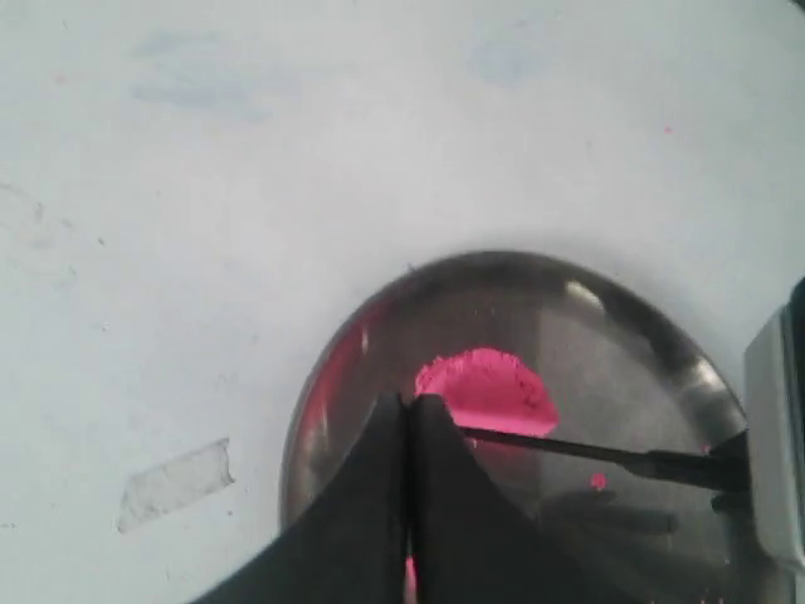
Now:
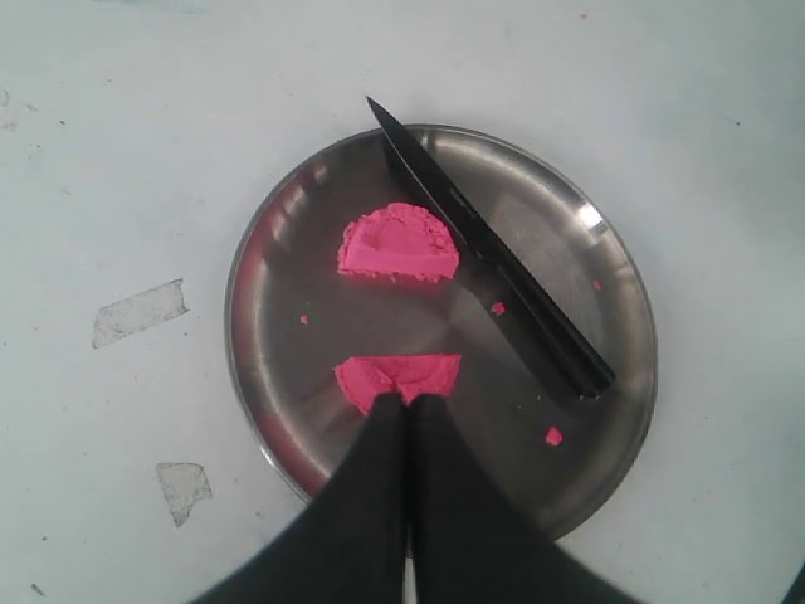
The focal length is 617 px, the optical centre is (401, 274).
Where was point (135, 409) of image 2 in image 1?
out of view
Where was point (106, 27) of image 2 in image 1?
[161, 133]
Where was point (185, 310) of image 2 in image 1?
[230, 480]
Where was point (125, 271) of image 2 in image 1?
[161, 427]
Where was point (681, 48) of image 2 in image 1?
[777, 173]
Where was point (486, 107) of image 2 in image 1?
[573, 233]
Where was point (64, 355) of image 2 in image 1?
[80, 540]
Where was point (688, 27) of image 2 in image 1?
[783, 150]
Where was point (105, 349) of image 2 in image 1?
[129, 532]
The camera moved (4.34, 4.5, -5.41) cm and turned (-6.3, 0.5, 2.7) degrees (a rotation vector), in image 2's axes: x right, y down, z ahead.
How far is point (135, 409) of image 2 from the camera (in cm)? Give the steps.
Same point in image 1: out of view, so can't triangulate
Estimated depth ≈ 31.9 cm
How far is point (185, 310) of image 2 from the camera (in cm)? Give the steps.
Same point in image 1: (230, 480)
Lens distortion: small
Corrected for the turn = (230, 480) rotated by (6.3, -0.5, -2.7) degrees = (238, 415)
Shift in y = 415 - 310 = 105 px
Pixels from centre = 415 - 274 = 141 px
Depth = (focal length × move down - pixels from centre × move ahead) / shift = (617 × 4.5 - 141 × (-5.41)) / 105 = (2776.5 - (-762.81)) / 105 = 3539.31 / 105 = 33.7 cm
